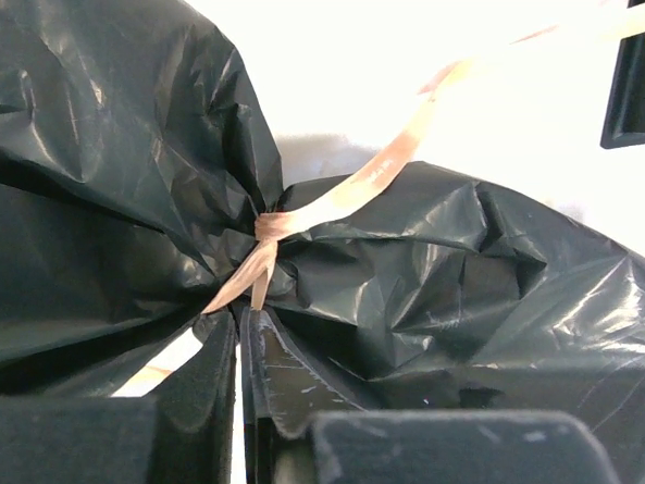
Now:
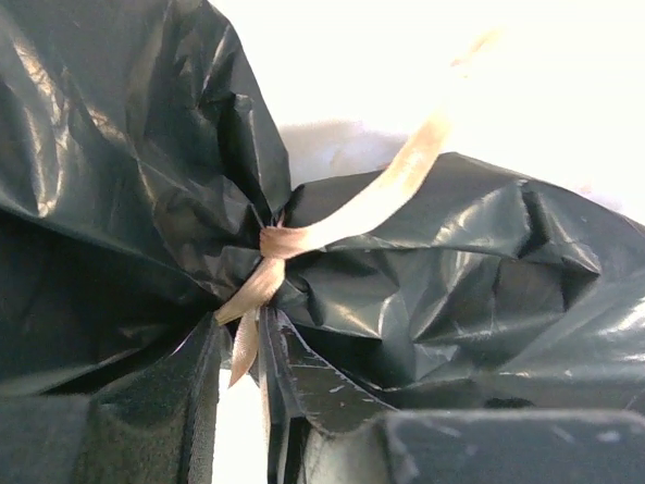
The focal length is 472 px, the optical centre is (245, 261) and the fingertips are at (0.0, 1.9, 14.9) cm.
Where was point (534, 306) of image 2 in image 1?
[494, 295]
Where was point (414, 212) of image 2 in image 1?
[386, 206]
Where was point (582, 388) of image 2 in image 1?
[547, 380]
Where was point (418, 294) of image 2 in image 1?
[392, 282]
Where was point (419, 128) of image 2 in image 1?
[393, 140]
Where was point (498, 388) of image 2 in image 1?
[471, 380]
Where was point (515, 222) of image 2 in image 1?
[473, 218]
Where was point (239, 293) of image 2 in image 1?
[237, 272]
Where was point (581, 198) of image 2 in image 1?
[526, 197]
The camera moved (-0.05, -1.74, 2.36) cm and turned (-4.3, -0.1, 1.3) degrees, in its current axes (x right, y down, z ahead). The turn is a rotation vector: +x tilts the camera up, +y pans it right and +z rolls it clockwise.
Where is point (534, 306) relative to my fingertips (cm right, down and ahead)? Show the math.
In image 1: (494, 295)
Lens distortion: small
Without the rotation = (494, 295) rotated by (4.3, 0.1, -1.3) degrees = (495, 254)
Disparity in y = 254 - 306 = -52 px
Pixels from centre = 254 - 261 = -7 px
Depth = (focal length · move down - pixels from centre · move ahead) / disparity = (472 · (-1.74) - (-7) · 2.36) / (-52) = (-821.28 - (-16.52)) / (-52) = -804.76 / (-52) = 15.5 cm
Right of the camera = (x - centre x) · depth / focal length = (534 - 245) · 15.5 / 472 = 9.5 cm
Down from the camera = (y - centre y) · depth / focal length = (306 - 261) · 15.5 / 472 = 1.5 cm
Offset = (right, down, depth) - fingertips = (9.5, 1.5, 15.5) - (0.0, 1.9, 14.9) = (9.5, -0.4, 0.6) cm
Between the fingers? no
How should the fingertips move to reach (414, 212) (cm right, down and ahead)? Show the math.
In image 1: (386, 206)
Lens distortion: small
Without the rotation = (386, 206) rotated by (4.3, 0.1, -1.3) degrees = (387, 166)
Disparity in y = 166 - 212 = -46 px
Pixels from centre = 166 - 261 = -95 px
Depth = (focal length · move down - pixels from centre · move ahead) / disparity = (472 · (-1.74) - (-95) · 2.36) / (-46) = (-821.28 - (-224.2)) / (-46) = -597.08 / (-46) = 13.0 cm
Right of the camera = (x - centre x) · depth / focal length = (414 - 245) · 13.0 / 472 = 4.7 cm
Down from the camera = (y - centre y) · depth / focal length = (212 - 261) · 13.0 / 472 = -1.3 cm
Offset = (right, down, depth) - fingertips = (4.7, -1.3, 13.0) - (0.0, 1.9, 14.9) = (4.7, -3.2, -1.9) cm
Between the fingers? no
